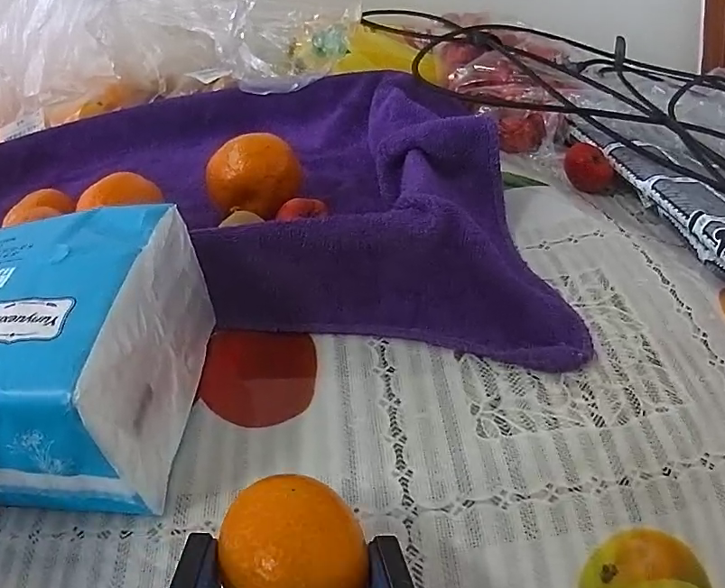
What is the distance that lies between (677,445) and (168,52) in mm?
393

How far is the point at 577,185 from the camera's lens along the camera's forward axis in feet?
0.93

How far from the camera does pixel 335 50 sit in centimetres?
35.9

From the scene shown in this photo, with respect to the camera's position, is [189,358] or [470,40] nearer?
[189,358]

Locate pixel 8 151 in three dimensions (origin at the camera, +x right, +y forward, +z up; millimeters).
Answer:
(-261, 355, 123)

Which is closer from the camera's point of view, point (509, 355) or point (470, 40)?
point (509, 355)

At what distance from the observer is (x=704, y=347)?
0.18 m

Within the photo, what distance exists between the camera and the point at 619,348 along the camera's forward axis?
0.18 metres

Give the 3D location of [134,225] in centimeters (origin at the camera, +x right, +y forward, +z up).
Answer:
(-6.6, 15.5, 2.2)

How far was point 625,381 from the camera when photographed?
17.1cm

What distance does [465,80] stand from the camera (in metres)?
0.34

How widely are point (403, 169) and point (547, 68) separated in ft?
0.58

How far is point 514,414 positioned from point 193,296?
109mm

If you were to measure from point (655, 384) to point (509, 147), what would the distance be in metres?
0.19

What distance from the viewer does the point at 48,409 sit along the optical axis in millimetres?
104

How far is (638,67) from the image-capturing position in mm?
381

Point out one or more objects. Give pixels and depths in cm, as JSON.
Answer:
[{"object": "purple towel", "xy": [372, 266], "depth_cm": 18.4}]

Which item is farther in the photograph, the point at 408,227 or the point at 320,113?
the point at 320,113
